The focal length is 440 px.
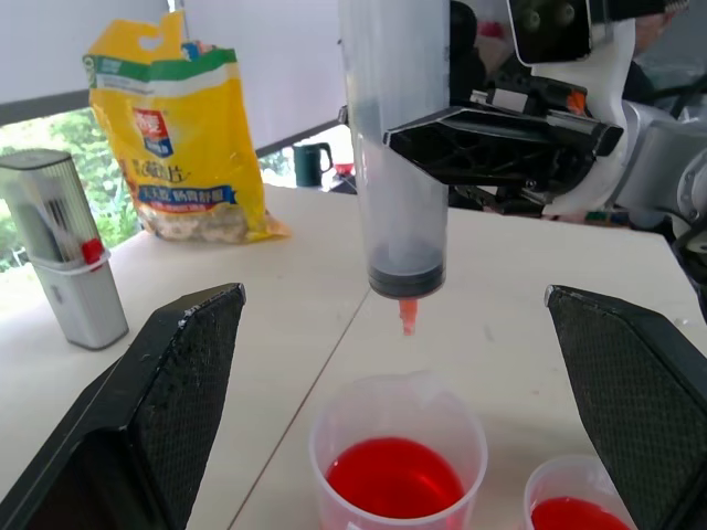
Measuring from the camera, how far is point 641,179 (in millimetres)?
226

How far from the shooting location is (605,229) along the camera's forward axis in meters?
0.693

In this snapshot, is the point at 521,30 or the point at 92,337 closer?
the point at 521,30

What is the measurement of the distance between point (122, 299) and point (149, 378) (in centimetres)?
50.4

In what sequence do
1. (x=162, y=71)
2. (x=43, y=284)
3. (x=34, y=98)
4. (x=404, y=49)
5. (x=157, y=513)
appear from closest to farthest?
(x=157, y=513), (x=404, y=49), (x=43, y=284), (x=162, y=71), (x=34, y=98)

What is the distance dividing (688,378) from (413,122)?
120 mm

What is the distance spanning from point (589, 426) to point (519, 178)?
108mm

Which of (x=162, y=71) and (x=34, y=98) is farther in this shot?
(x=34, y=98)

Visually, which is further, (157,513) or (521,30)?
(521,30)

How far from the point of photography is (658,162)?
0.729 ft

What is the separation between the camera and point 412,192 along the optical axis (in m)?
0.176

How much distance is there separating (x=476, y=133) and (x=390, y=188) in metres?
0.040

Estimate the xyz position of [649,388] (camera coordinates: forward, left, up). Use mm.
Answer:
(67, -46, -19)

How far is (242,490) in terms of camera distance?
310 mm

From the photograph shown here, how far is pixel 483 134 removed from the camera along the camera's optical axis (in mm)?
153

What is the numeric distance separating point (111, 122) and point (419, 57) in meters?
0.522

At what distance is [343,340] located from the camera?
17.66 inches

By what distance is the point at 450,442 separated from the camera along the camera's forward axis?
0.264m

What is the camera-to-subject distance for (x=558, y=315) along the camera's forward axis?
0.096 metres

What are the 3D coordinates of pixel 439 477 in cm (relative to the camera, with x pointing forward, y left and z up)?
(26.6, -5.2, -12.9)

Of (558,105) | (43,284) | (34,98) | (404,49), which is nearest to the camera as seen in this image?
(404,49)

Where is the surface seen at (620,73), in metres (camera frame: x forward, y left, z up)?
(0.184, -0.115, 0.084)

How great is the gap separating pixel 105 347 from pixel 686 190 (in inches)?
19.19
